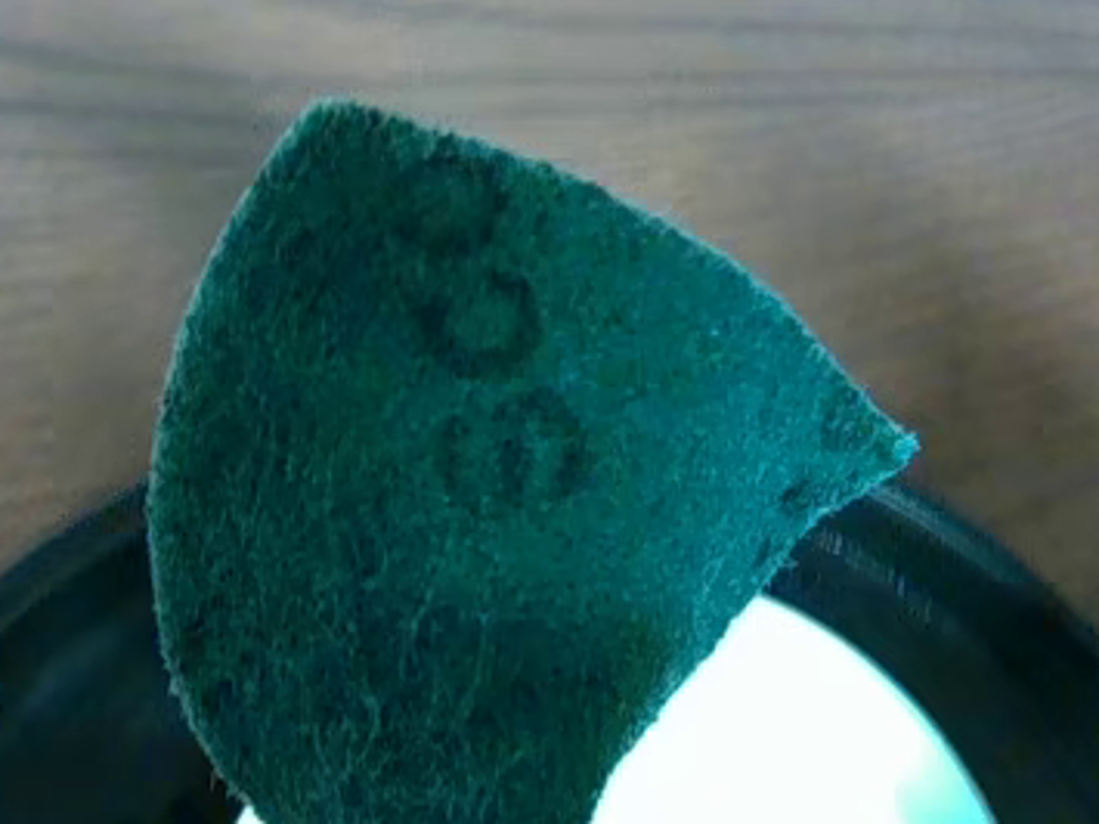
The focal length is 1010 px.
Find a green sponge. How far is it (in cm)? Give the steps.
Location: (521, 432)
Edge pixels: (225, 776), (656, 221)
Size in pixels = √((656 - 225)² + (776 - 221)²) = 703 px
True size ≈ 5.4 cm
Depth = focal length · true size / size in pixels = 1010 · 5.4 / 703 = 7.8 cm
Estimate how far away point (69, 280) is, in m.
0.24
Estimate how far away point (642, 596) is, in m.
0.07
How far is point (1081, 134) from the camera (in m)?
0.34
